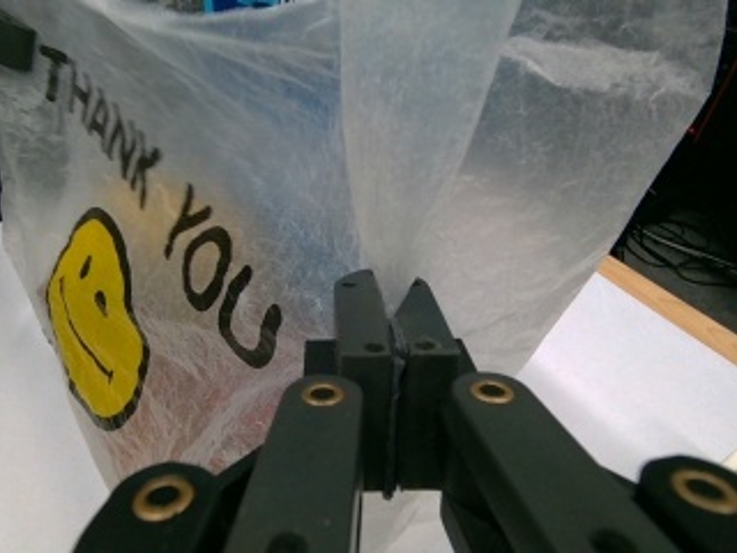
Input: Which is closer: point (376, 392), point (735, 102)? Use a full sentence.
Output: Out of point (376, 392) and point (735, 102), closest to the camera is point (376, 392).
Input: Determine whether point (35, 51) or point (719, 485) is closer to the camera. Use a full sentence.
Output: Of point (35, 51) and point (719, 485), nearest the camera position is point (719, 485).
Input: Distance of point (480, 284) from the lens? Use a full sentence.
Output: Along the camera's viewing axis, point (480, 284) is 0.143 meters out.
